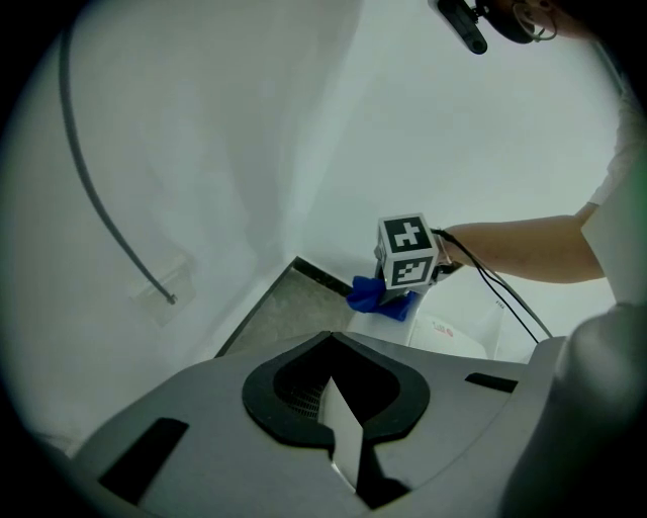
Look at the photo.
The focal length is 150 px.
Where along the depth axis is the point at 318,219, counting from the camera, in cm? 65.5 cm.
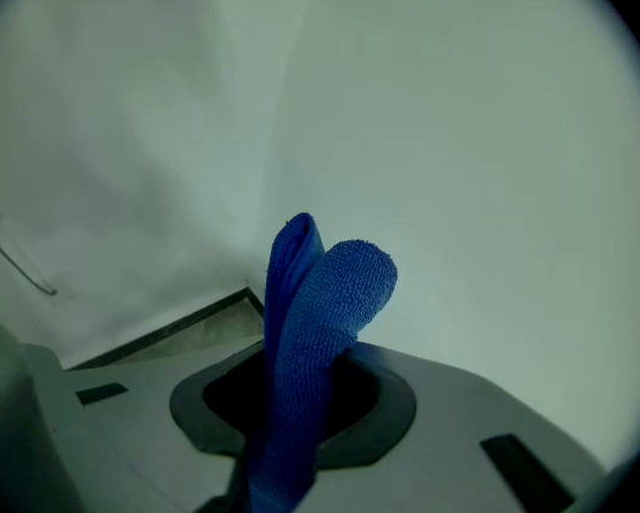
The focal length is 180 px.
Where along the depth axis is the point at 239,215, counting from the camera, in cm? 48.5 cm.
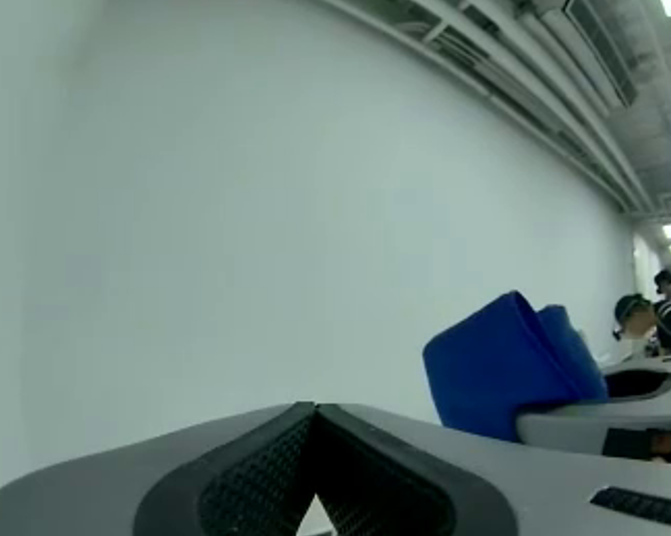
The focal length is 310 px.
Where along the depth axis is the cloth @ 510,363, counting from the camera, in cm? 16.5 cm.
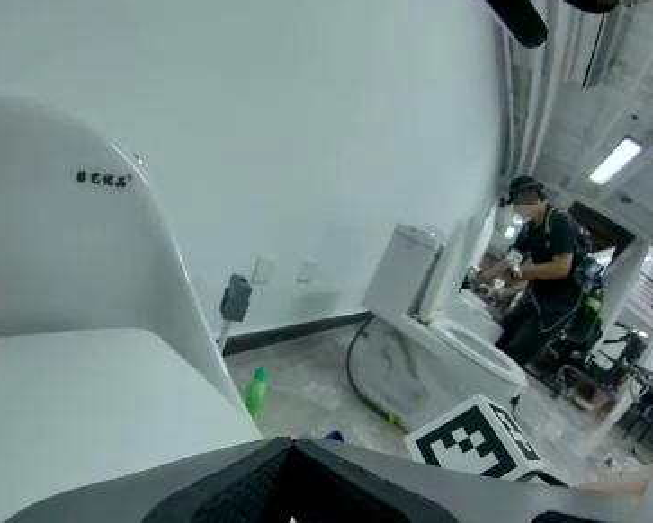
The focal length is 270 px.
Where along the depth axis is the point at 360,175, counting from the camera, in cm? 110.2 cm.
